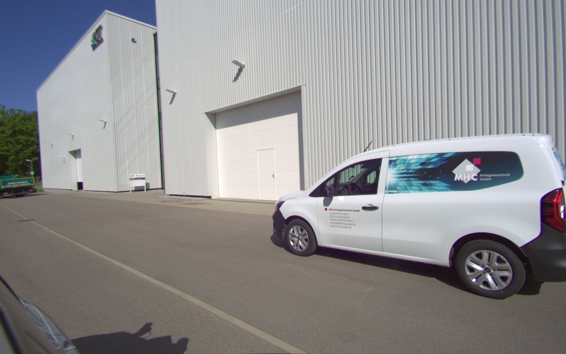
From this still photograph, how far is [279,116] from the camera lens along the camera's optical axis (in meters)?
12.5

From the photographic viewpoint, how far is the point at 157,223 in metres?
9.27

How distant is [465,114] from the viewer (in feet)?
24.3

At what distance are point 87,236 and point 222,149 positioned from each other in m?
8.24

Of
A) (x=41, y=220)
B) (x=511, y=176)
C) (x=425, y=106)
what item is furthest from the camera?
(x=41, y=220)

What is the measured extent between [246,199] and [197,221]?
5.14 m

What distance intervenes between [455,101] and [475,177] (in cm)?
513

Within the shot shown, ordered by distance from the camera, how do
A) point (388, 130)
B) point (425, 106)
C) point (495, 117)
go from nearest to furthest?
point (495, 117), point (425, 106), point (388, 130)

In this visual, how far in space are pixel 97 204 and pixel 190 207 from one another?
7855 mm

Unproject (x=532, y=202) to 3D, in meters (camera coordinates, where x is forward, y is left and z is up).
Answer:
(2.98, -2.57, -0.26)

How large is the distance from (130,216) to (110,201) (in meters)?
8.28

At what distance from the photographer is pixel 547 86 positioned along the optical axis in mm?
6328

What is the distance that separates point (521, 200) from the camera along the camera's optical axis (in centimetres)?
303

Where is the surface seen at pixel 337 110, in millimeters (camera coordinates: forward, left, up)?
(9843, -1990, 2117)

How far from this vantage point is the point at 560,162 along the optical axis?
295cm

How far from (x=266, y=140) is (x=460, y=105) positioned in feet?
25.1

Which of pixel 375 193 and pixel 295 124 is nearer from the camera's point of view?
pixel 375 193

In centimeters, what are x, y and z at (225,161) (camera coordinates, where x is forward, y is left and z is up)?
(1516, 271, 72)

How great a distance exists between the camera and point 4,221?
39.1 ft

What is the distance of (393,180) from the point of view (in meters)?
3.99

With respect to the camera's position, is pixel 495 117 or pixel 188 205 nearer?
pixel 495 117

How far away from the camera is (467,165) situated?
11.3 ft

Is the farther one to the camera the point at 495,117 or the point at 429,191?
the point at 495,117
